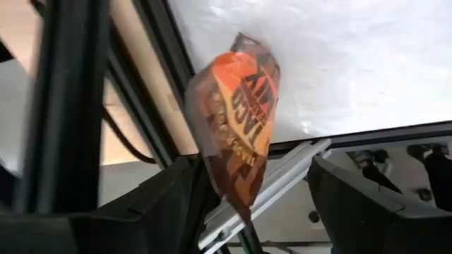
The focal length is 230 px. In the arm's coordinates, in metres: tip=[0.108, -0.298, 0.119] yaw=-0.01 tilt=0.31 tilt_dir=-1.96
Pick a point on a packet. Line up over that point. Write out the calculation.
Packet: pixel (236, 120)
Going straight down, the gripper lands at: (251, 128)
Offset right in the picture ~ -0.009 m
Offset up in the picture ~ 0.007 m
Picture right, in the arm's axes = (cos(yaw), sin(yaw)) = (cos(-0.01), sin(-0.01)) = (1.000, -0.010)
Picture up, in the arm's axes = (-sin(yaw), cos(yaw)) = (0.010, 1.000)
Move = offset right * picture right + offset up * picture up = -0.009 * (1.000, -0.010) + 0.007 * (0.010, 1.000) = (-0.009, 0.007) m
Target = tip + move = (0.108, -0.298) + (-0.009, 0.007) = (0.099, -0.291) m
Distance to move = sqrt((-0.009)**2 + 0.007**2) = 0.011 m
Lined up before the move (within 0.02 m)? 0.011 < 0.02, so yes
